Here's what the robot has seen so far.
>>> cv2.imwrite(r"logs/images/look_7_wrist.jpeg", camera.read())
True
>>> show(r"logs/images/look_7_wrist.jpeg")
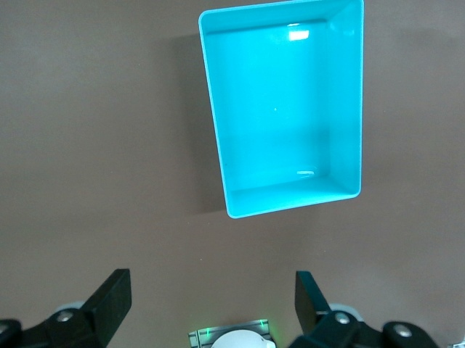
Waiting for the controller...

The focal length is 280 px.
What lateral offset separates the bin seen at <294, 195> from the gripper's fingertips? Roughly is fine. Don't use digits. right twelve centimetres
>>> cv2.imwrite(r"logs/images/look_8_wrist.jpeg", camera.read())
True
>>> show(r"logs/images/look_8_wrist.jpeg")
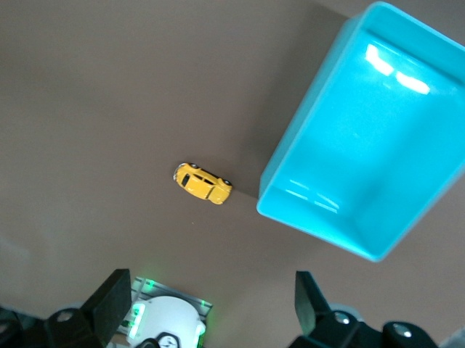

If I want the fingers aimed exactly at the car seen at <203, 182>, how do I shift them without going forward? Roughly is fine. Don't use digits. left four centimetres and up one centimetre
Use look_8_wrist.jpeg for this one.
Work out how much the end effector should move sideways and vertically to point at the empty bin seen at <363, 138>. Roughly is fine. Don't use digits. right twenty-four centimetres and up nine centimetres
